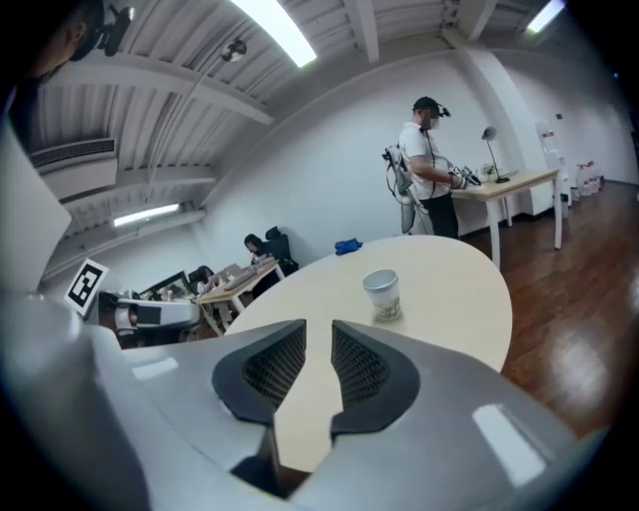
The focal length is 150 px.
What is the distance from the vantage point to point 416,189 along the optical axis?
0.99 meters

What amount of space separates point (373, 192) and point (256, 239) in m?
1.61

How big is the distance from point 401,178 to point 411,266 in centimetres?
93.8

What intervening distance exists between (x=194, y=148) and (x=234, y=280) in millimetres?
2232

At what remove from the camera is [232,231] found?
2781 millimetres

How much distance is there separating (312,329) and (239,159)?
9.244 feet

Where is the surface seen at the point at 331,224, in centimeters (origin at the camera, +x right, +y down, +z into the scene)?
(16.1, -37.2, 205.1)

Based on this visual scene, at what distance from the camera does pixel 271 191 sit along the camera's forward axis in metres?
2.20

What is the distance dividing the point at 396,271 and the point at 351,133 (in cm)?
185.3

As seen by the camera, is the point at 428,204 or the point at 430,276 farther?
the point at 428,204

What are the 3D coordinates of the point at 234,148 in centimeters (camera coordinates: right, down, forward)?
(-147.3, -176.0, 207.6)

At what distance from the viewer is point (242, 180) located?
2.31 meters

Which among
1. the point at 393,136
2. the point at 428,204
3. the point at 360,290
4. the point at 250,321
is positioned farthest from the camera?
the point at 393,136

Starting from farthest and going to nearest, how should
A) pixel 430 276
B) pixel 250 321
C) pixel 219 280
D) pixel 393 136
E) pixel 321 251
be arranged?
pixel 321 251 → pixel 219 280 → pixel 393 136 → pixel 250 321 → pixel 430 276

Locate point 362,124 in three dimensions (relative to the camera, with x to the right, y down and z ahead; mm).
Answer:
(507, -1511, 1447)

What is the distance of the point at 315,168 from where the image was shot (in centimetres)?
185.2

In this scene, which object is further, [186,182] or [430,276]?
[186,182]

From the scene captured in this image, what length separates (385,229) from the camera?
1802mm

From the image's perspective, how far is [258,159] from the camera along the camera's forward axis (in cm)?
207.3

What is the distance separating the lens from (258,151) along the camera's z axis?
2022mm

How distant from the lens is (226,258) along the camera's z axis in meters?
3.13

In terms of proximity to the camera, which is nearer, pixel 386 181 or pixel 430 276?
pixel 430 276

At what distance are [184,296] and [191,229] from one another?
6.225ft
